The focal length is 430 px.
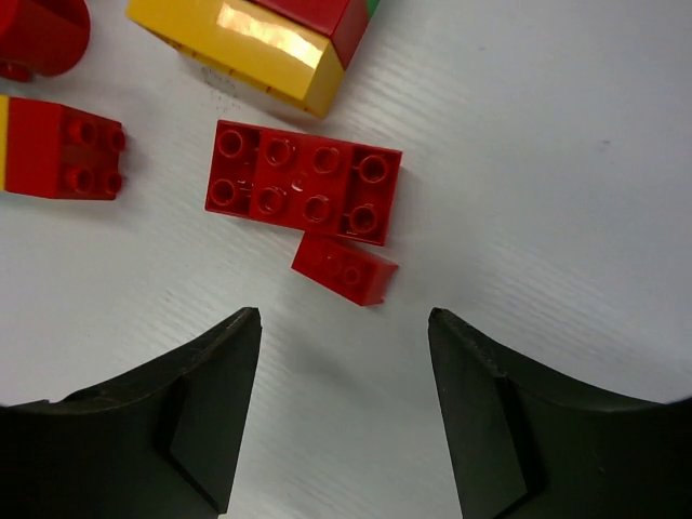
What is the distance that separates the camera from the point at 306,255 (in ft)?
0.49

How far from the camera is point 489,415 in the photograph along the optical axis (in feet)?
0.28

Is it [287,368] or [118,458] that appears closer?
[118,458]

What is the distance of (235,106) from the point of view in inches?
6.24

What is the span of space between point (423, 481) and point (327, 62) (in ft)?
0.51

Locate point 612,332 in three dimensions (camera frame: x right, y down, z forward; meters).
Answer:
(0.096, 0.026, 0.150)

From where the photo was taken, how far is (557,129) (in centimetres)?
14.5

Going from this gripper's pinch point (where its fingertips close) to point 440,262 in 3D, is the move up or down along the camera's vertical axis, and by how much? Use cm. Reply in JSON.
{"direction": "up", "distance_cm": 1.9}

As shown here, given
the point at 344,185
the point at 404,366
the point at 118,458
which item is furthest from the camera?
the point at 404,366

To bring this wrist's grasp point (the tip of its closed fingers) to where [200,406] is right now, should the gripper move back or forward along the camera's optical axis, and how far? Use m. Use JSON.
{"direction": "back", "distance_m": 0.056}

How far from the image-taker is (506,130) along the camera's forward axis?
0.482 feet

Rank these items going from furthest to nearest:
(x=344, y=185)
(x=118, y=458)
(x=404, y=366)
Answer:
(x=404, y=366), (x=344, y=185), (x=118, y=458)

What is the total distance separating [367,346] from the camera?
0.16 metres

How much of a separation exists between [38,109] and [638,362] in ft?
0.73

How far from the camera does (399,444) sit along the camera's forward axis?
0.17 metres

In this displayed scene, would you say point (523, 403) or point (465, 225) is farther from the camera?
point (465, 225)

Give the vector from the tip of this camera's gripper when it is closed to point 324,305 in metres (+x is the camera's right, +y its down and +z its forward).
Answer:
(-0.007, -0.003, 0.014)

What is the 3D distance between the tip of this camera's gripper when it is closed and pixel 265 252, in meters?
0.04

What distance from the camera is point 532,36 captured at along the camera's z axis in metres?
0.14

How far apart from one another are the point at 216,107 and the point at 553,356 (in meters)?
0.15

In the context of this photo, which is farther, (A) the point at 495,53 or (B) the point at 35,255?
(B) the point at 35,255

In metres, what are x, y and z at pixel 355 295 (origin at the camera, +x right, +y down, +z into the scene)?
(0.004, 0.013, 0.143)

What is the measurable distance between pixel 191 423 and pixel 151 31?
11.7 centimetres

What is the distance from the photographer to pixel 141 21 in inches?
5.05

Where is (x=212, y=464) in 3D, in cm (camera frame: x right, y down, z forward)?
(-3.1, 4.9, 10.1)

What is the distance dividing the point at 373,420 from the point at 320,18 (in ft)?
0.46
